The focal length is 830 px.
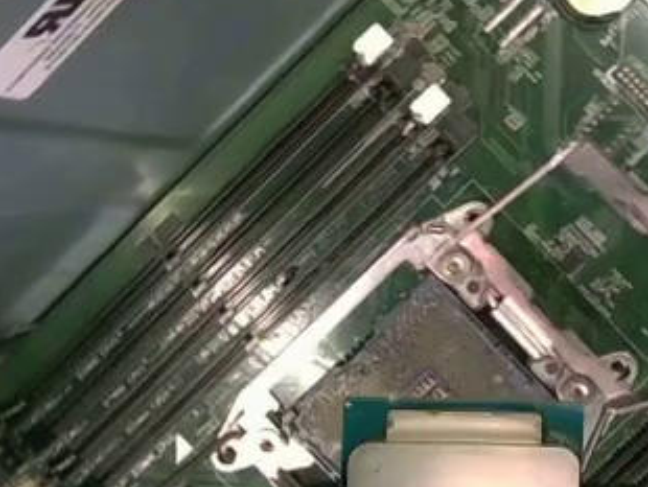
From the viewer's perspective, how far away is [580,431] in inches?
6.12

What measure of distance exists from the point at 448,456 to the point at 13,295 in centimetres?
13.1

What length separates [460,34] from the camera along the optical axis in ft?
0.717

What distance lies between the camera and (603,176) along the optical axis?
0.215 meters

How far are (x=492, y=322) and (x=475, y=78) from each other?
0.216 ft

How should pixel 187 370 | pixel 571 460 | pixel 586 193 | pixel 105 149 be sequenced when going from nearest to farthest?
pixel 571 460 < pixel 105 149 < pixel 586 193 < pixel 187 370

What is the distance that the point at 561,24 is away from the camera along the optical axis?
0.702ft

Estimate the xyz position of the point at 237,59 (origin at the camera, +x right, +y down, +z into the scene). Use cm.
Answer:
(-2.0, -4.3, 19.4)

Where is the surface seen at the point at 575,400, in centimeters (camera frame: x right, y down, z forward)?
(6.7, 4.1, 21.6)

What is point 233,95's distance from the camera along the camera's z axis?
21.5 cm

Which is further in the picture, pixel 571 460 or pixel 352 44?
pixel 352 44

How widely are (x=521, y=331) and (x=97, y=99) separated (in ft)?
0.403

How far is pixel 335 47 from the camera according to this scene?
223 millimetres

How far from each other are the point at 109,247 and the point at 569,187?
0.127 meters

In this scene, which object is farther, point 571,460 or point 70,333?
point 70,333

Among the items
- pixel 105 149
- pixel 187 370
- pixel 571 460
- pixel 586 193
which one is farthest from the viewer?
pixel 187 370

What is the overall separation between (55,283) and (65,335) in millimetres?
15

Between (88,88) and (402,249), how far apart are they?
10.4 centimetres

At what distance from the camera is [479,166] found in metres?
0.221

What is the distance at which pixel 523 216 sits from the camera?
0.220 metres

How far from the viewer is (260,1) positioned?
172 mm

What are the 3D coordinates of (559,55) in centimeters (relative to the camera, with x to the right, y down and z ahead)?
(6.3, -5.0, 21.5)
